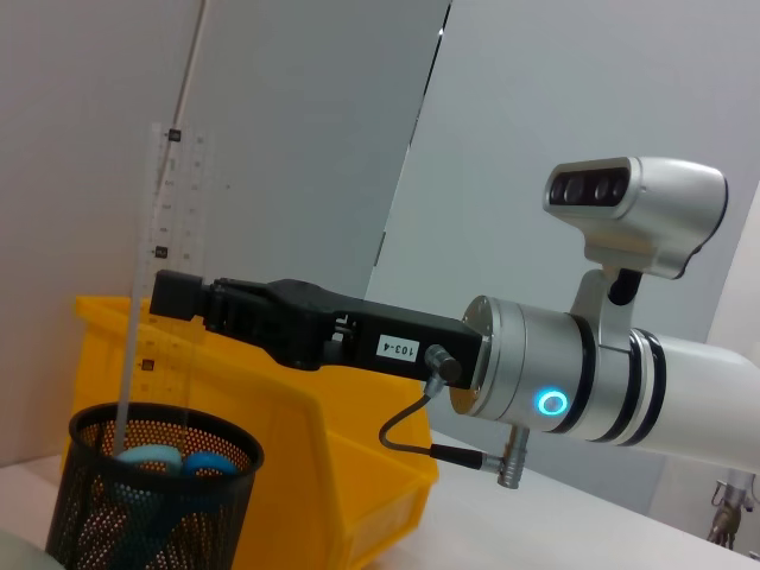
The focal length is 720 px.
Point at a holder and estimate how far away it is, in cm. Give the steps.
Location: (152, 487)
Edge pixels: (62, 476), (246, 512)
Span in the image = √((246 - 62)² + (512 - 476)²) = 187 px
True span ≈ 7.6 cm
Distance from the camera = focal length · true span / span in the image = 720 · 7.6 / 187 = 29.3 cm
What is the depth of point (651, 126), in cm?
81.0
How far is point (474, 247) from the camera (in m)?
0.857
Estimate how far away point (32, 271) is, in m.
0.441
